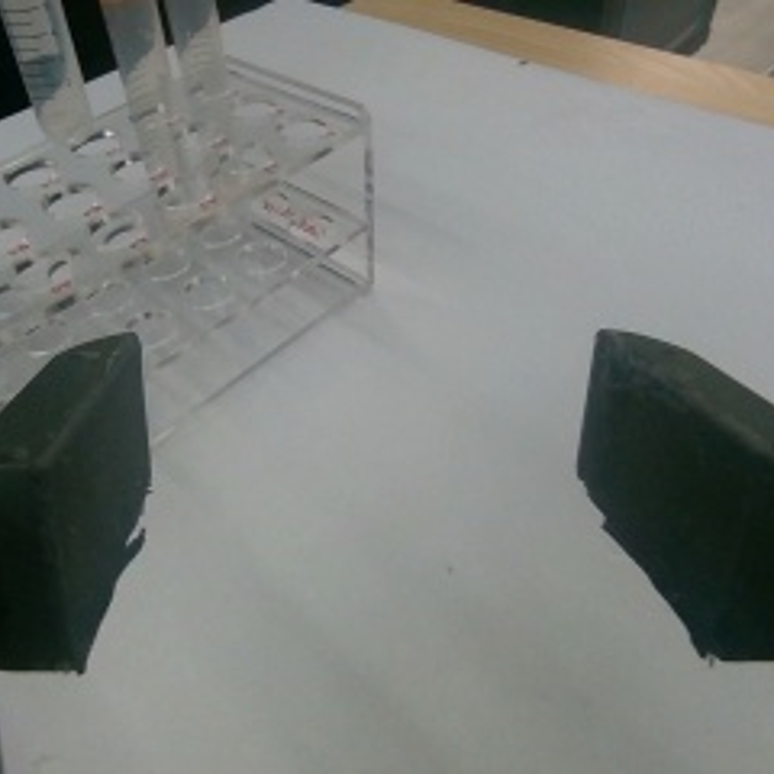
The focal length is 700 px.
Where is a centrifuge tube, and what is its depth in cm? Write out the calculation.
Location: (56, 66)
Endpoints: (22, 77), (74, 60)
Size in pixels = √((74 - 22)² + (77 - 60)²) = 55 px
Real size ≈ 1.5 cm
Depth = focal length × real size / size in pixels = 700 × 1.5 / 55 = 19.1 cm
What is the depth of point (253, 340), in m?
0.26
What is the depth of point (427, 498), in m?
0.21
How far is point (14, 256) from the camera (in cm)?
19.3
